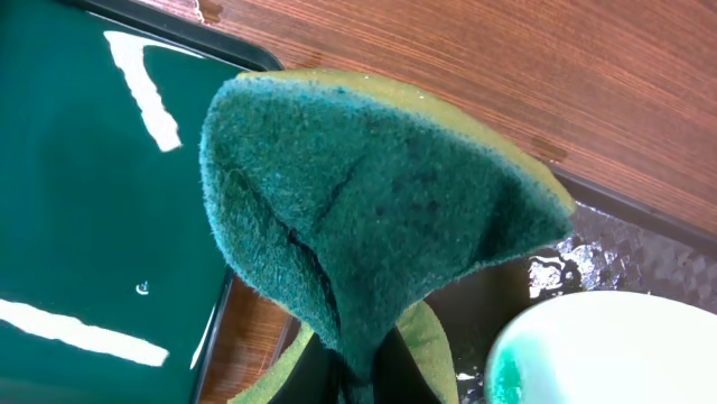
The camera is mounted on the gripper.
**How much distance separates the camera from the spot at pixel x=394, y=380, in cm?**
The depth is 6.1 cm.

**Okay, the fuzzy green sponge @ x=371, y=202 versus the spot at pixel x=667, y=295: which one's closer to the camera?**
The fuzzy green sponge @ x=371, y=202 is closest.

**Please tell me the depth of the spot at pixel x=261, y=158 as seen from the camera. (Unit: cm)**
It's roughly 6.4 cm from the lens.

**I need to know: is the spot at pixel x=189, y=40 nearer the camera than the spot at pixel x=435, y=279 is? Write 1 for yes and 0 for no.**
0

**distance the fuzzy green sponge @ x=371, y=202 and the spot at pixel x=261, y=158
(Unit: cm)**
About 2.1 cm, straight-line.

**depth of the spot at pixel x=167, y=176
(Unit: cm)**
Around 23.2 cm.

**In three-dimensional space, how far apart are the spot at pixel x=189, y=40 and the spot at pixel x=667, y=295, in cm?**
My estimate is 42.1 cm.

